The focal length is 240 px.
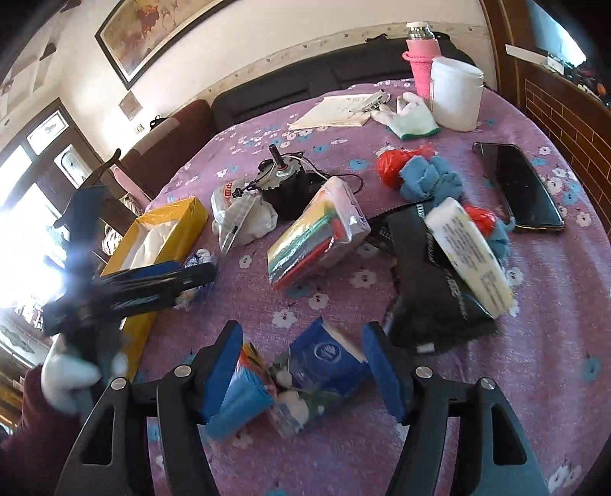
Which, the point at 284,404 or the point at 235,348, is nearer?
the point at 235,348

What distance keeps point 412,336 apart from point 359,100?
52.6 cm

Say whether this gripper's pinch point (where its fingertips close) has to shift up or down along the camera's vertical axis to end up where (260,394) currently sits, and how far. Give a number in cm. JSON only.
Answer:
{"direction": "down", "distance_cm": 3.9}

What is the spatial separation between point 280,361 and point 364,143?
31.9cm

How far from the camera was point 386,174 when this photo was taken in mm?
212

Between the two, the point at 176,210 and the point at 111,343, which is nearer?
the point at 111,343

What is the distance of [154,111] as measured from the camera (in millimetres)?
1655

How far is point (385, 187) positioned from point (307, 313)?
0.536 ft

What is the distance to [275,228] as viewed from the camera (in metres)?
0.269

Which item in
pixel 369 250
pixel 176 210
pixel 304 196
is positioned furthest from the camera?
pixel 176 210

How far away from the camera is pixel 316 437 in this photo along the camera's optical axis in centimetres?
12.7

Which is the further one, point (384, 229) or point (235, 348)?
point (384, 229)

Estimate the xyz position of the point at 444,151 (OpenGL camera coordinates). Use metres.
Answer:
(0.183, 0.144, -0.236)

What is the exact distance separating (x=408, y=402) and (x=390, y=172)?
0.207m

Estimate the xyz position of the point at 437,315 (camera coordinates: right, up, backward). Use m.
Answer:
(0.072, -0.028, -0.108)

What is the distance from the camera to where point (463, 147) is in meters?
0.233

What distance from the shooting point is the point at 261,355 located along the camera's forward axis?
7.17 inches

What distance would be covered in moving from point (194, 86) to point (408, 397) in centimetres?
230.9

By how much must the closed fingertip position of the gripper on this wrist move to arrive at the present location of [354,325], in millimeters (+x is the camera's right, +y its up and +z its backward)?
(38, -10, -40)

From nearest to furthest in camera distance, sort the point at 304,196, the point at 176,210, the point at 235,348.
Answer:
1. the point at 235,348
2. the point at 304,196
3. the point at 176,210

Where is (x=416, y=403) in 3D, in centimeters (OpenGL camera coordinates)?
(3.8, -4.6, -6.0)

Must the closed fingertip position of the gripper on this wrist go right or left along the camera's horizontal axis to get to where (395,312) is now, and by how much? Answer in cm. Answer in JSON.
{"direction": "right", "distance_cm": 5.2}

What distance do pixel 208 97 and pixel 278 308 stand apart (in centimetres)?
212.0

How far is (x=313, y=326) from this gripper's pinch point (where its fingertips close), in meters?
0.028

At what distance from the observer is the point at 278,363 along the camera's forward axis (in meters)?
0.146

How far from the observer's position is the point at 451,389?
64mm

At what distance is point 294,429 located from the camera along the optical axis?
0.391ft
